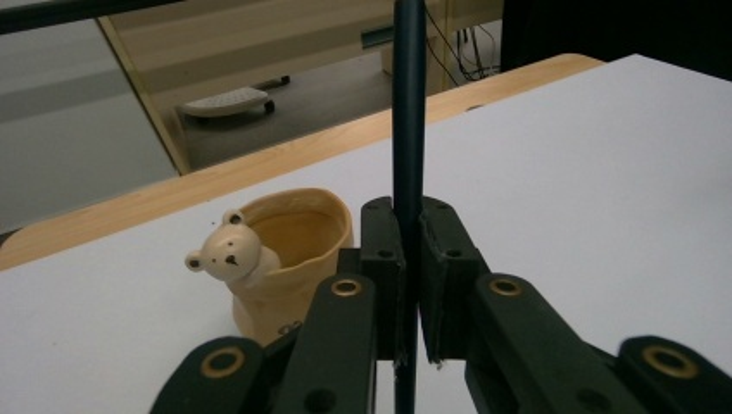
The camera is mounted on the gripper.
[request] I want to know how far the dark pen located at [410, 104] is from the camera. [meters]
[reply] Close to 0.083 meters.
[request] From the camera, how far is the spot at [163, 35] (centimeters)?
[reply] Its depth is about 110.6 centimeters.
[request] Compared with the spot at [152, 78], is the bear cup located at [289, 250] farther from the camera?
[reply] Nope.
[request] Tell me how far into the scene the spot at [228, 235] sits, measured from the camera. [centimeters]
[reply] Looks like 17.2 centimeters.
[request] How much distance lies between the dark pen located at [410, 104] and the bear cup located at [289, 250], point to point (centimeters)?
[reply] Straight line: 18.6 centimeters.
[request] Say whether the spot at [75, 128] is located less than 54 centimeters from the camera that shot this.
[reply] Nope.
